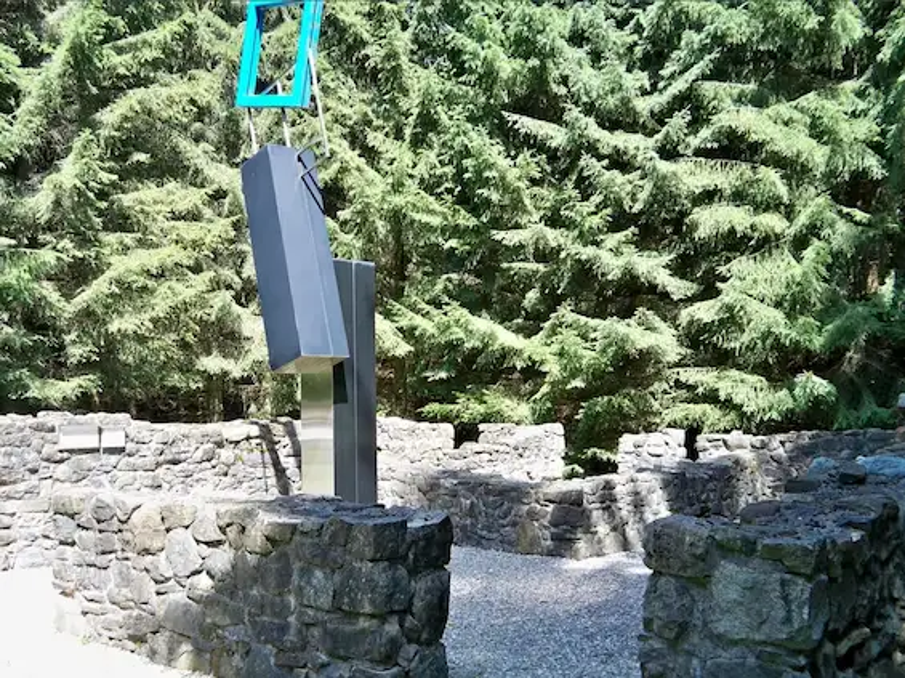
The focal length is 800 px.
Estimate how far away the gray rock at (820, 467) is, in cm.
550.8
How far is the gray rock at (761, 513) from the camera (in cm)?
335.0
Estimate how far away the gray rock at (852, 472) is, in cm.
434.0
